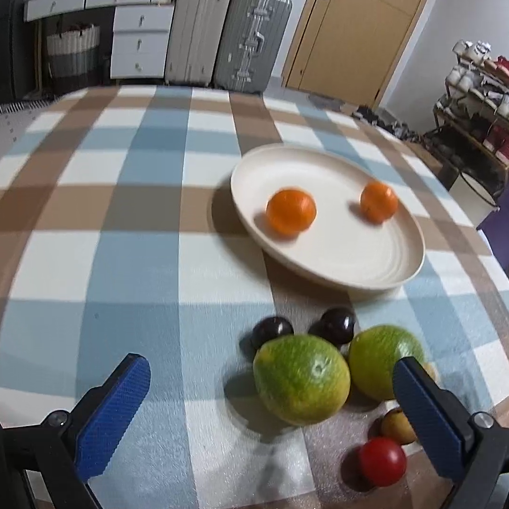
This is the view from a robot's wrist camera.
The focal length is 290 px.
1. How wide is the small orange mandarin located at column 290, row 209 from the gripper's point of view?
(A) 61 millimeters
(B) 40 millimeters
B
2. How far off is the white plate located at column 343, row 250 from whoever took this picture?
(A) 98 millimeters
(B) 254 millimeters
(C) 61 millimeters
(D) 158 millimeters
B
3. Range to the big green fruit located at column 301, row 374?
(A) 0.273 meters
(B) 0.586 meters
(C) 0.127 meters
C
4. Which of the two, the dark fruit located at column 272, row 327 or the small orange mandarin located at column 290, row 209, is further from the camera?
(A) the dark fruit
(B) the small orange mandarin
B
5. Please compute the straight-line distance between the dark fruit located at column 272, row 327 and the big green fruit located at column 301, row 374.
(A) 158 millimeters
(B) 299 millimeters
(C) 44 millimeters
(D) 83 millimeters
C
